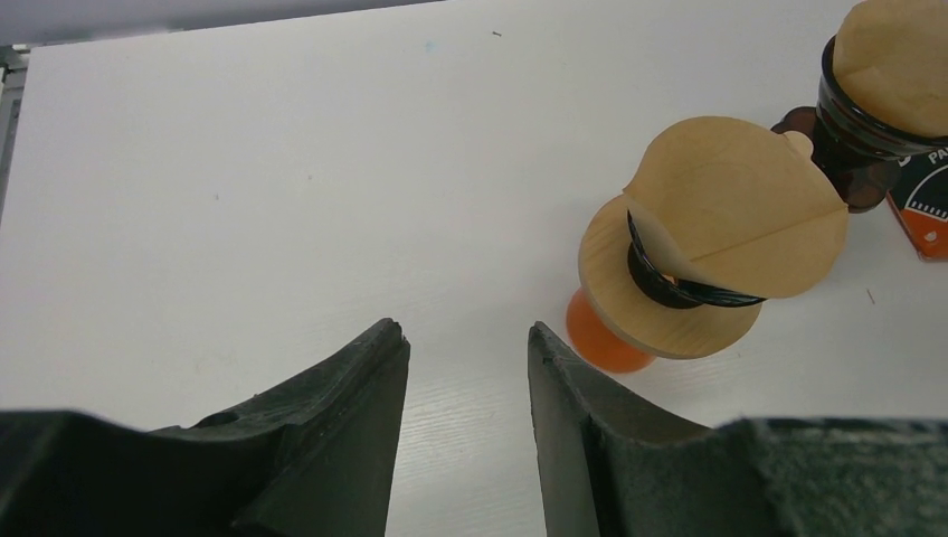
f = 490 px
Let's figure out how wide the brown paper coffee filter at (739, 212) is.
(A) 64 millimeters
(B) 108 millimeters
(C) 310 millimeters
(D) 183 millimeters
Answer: (B) 108 millimeters
